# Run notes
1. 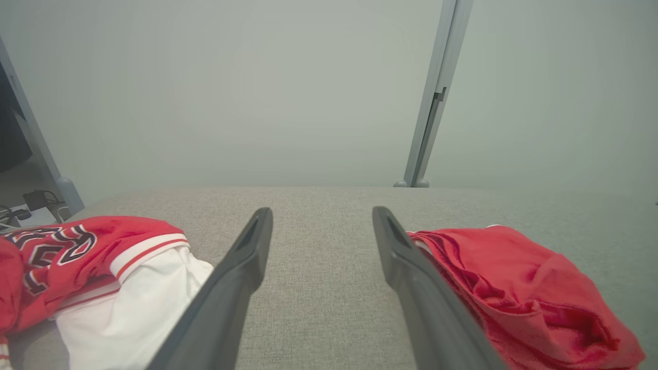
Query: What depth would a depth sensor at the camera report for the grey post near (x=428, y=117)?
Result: 68.0 cm
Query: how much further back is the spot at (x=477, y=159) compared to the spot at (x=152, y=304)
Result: 55.4 cm
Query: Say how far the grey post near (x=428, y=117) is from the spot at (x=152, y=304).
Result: 70.0 cm
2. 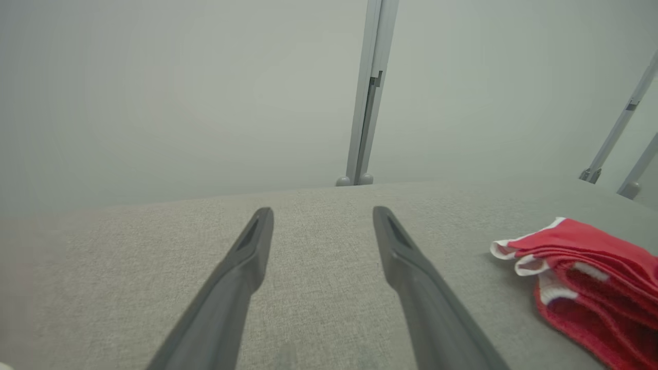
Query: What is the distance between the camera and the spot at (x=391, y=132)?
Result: 67.2 cm
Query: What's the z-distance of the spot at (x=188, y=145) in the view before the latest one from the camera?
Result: 64.9 cm
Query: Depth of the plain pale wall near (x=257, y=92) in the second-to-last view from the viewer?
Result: 60.1 cm
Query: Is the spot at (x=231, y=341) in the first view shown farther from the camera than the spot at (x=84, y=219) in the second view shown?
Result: no
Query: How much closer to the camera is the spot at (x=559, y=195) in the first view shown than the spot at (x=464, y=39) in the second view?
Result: 12.2 cm
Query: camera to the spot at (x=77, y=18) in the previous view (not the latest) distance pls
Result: 48.8 cm
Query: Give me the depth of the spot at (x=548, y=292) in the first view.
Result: 17.5 cm
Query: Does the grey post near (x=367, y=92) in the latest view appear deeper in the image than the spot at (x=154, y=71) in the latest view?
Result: yes
